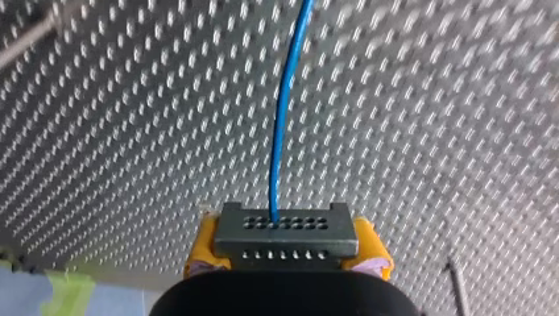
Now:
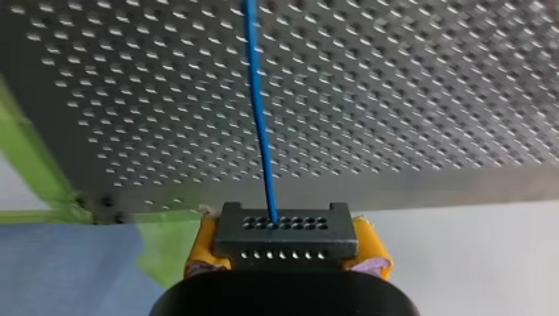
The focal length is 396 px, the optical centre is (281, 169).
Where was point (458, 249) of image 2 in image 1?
out of view
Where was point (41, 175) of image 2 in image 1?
out of view
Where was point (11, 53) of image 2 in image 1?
out of view
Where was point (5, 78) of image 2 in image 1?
out of view
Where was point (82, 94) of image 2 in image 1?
out of view
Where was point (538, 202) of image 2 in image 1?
out of view
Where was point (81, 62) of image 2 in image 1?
out of view
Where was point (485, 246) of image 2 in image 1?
out of view
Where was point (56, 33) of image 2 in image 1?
out of view
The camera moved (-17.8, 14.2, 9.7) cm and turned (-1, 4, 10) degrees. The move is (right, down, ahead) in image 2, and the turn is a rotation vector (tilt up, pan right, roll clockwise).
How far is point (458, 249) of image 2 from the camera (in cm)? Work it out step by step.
Match in image 1: out of view, so can't triangulate
Depth ≈ 89.7 cm
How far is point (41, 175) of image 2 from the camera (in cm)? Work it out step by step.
Match in image 1: out of view, so can't triangulate
Depth ≈ 39.4 cm
